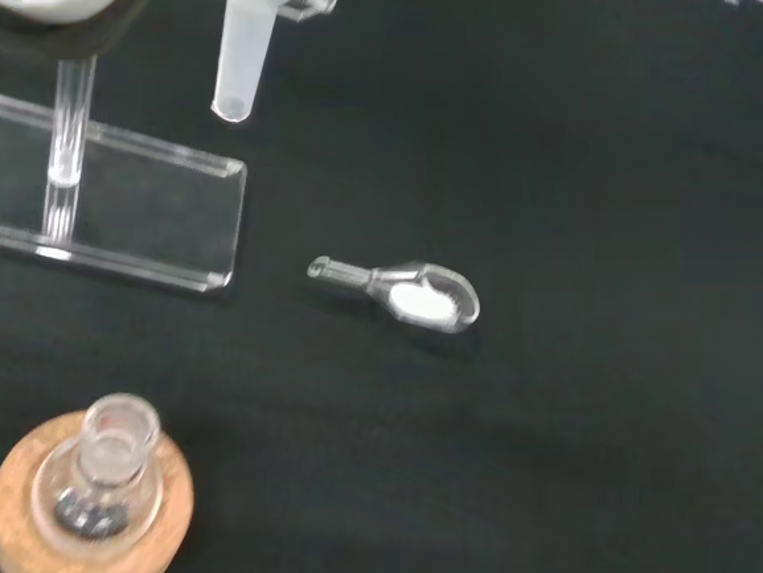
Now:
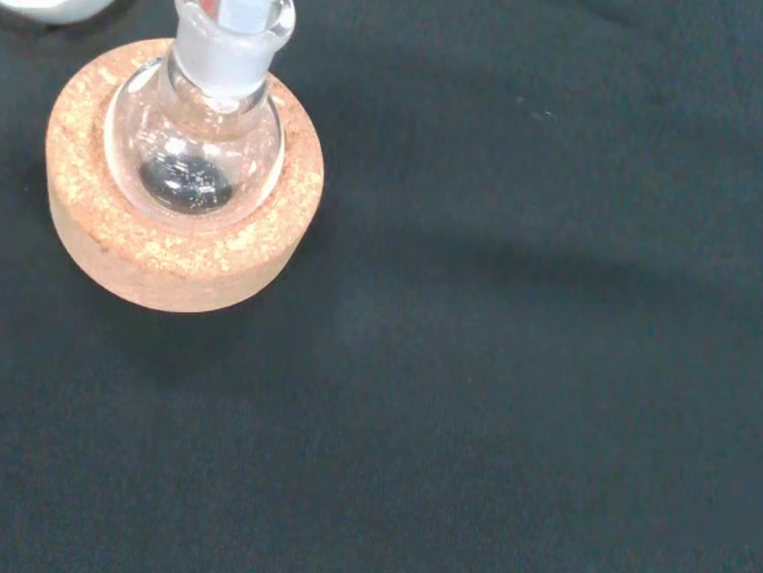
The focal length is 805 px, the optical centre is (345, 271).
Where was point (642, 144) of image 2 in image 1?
[449, 453]
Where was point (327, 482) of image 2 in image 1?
out of view
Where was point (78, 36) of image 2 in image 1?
[24, 400]
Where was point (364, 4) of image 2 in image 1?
[240, 356]
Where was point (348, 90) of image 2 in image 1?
[223, 425]
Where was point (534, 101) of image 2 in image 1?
[367, 423]
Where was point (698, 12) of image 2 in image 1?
[499, 342]
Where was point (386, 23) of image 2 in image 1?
[256, 369]
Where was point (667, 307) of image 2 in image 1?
out of view
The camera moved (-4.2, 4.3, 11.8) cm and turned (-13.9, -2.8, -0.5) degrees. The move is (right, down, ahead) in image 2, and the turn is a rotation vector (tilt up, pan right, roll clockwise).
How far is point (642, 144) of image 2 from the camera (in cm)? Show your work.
Match in image 1: (449, 453)
Lens distortion: small
With the camera's turn undone = (449, 453) rotated by (13.9, 2.8, 0.5) degrees = (486, 256)
Parallax in x = 486 − 642 = -156 px
Pixels from centre = 486 − 345 = 141 px
Depth = (focal length × move right − pixels from centre × move ahead) ÷ parallax = (805 × (-4.2) − 141 × 11.8) ÷ (-156) = (-3381 − 1663.8) ÷ (-156) = -5044.8 ÷ (-156) = 32.3 cm
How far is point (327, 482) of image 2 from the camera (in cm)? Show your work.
Match in image 1: out of view, so can't triangulate
Depth by eye ≈ 23.5 cm
